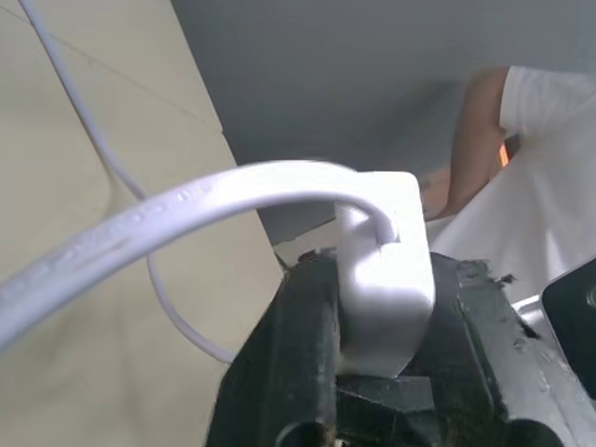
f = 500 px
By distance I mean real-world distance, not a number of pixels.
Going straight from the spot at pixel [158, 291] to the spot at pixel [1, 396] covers 10.7 cm.
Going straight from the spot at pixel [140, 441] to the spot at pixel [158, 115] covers 26.5 cm.
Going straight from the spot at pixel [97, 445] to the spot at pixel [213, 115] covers 40.4 cm.
